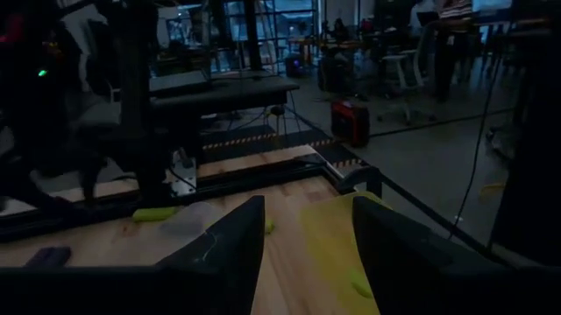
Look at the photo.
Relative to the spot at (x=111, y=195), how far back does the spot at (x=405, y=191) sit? 1.45 m
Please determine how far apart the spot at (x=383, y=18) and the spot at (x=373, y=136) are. 2.06 m
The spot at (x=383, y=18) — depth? 4.03 m
